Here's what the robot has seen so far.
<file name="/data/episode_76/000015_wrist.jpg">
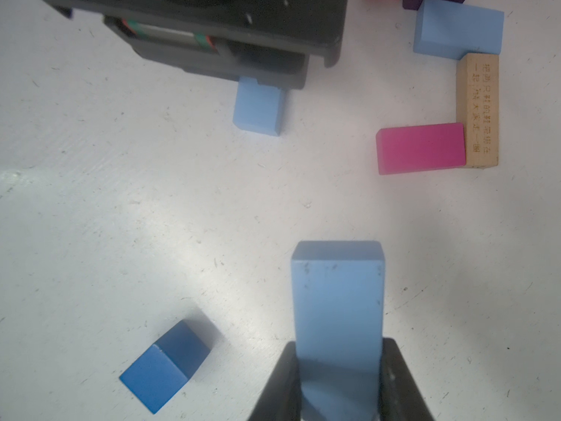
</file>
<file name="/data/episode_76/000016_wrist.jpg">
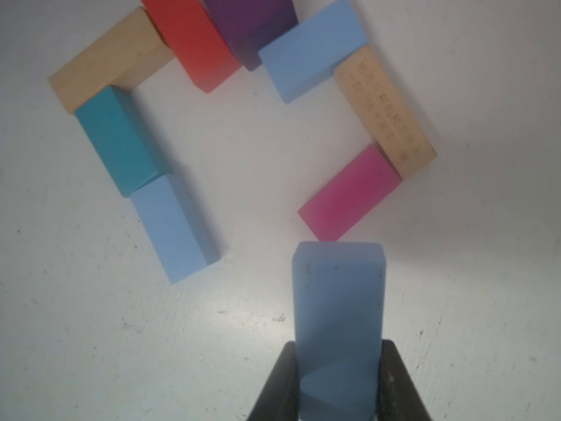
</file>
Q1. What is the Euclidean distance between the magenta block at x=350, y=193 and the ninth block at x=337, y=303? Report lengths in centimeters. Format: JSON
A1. {"estimate_cm": 8}

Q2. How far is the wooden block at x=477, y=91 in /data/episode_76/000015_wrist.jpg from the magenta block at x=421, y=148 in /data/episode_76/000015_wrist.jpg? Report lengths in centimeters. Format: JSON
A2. {"estimate_cm": 6}

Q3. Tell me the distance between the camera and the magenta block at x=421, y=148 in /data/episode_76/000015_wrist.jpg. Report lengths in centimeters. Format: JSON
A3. {"estimate_cm": 17}

